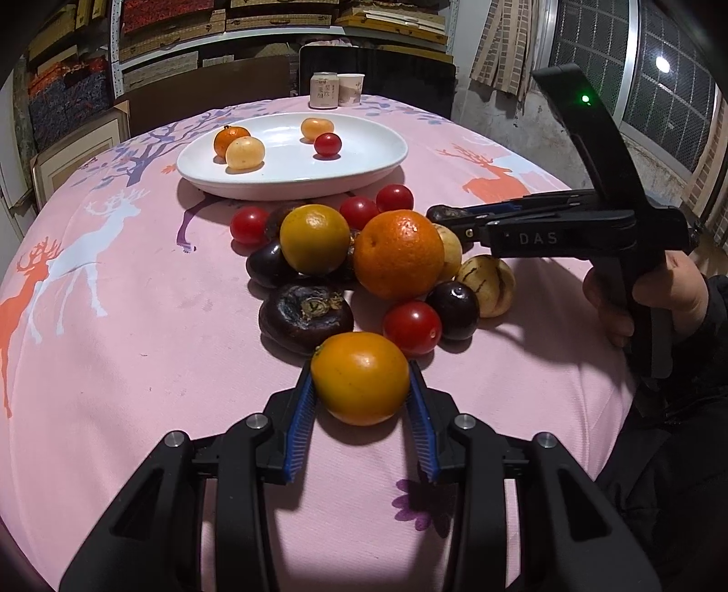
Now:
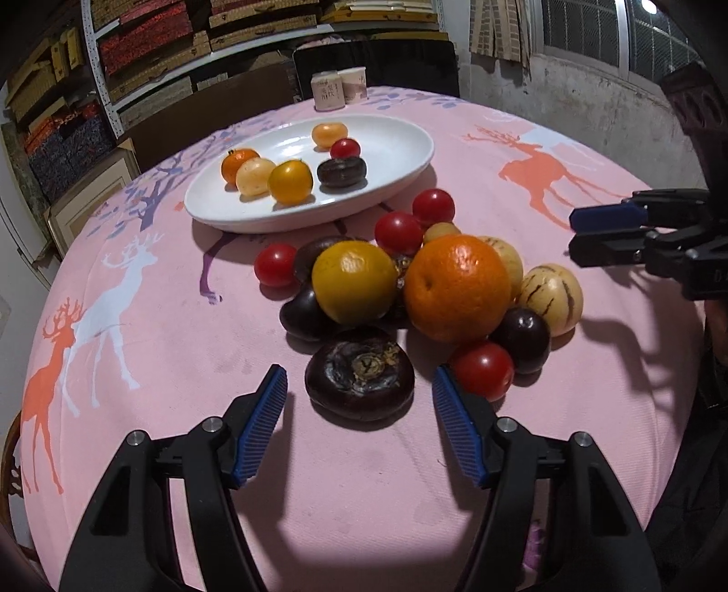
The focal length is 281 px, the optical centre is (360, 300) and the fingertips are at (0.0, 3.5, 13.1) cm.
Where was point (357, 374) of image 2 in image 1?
[304, 311]
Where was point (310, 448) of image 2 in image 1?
[250, 376]
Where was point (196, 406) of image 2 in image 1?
[155, 335]
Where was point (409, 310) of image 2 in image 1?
[355, 267]
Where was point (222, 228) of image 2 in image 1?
[206, 190]
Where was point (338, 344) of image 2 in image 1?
[292, 287]
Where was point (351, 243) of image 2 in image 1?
[317, 205]
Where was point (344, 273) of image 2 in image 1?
[307, 225]
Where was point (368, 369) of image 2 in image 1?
[314, 309]
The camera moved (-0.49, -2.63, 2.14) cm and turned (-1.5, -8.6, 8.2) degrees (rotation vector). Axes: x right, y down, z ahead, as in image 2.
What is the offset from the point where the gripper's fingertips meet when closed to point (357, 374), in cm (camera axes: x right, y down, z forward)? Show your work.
Same point in image 1: (304, 311)
Lens distortion: small
With the camera's turn undone = (304, 311) rotated by (1.5, 8.6, -8.2) degrees = (348, 308)
Shift in y = 308 - 374 = -66 px
Pixels from centre = 308 - 300 = 8 px
Depth = (focal length * move down - pixels from centre * move ahead) / shift = (281 * (-2.63) - 8 * 2.14) / (-66) = (-739.03 - 17.12) / (-66) = -756.15 / (-66) = 11.5 cm
Right of the camera = (x - centre x) * depth / focal length = (357 - 360) * 11.5 / 281 = -0.1 cm
Down from the camera = (y - centre y) * depth / focal length = (374 - 300) * 11.5 / 281 = 3.0 cm
From the fingertips = (right, down, depth) - fingertips = (-0.1, 3.0, 11.5) - (0.0, 3.5, 13.1) = (-0.1, -0.5, -1.6) cm
Between the fingers? yes
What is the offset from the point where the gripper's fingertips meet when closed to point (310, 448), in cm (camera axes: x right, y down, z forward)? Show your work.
Same point in image 1: (250, 376)
Lens distortion: too large to triangulate
Estimated depth: about 11.1 cm
Right of the camera: about -2.2 cm
Down from the camera: about 6.6 cm
From the fingertips = (right, down, depth) - fingertips = (-2.2, 6.6, 11.1) - (0.0, 3.5, 13.1) = (-2.2, 3.1, -2.0) cm
Between the fingers? no
